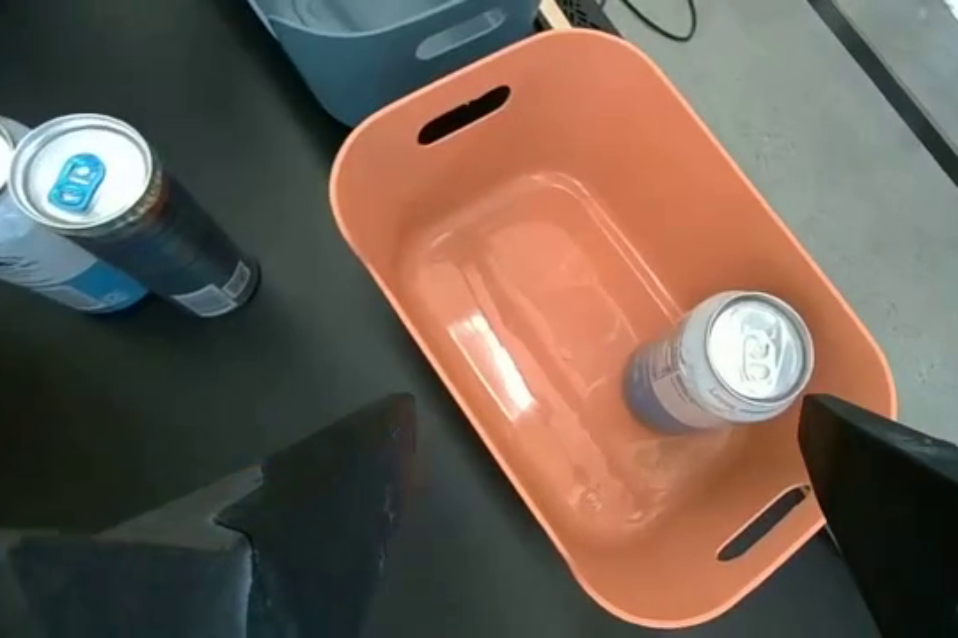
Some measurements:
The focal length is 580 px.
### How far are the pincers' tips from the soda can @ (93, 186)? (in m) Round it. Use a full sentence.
The gap between the jaw tips and the soda can @ (93, 186) is about 0.24 metres.

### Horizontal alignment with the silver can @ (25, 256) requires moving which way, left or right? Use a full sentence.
The silver can @ (25, 256) is positioned to the gripper's left.

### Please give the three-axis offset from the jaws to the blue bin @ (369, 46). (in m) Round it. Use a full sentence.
Along the gripper's own axes, the blue bin is offset from the fingertips by 0.11 metres to the left, 0.08 metres up and 0.23 metres forward.

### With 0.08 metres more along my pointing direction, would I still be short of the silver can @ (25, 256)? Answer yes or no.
Yes

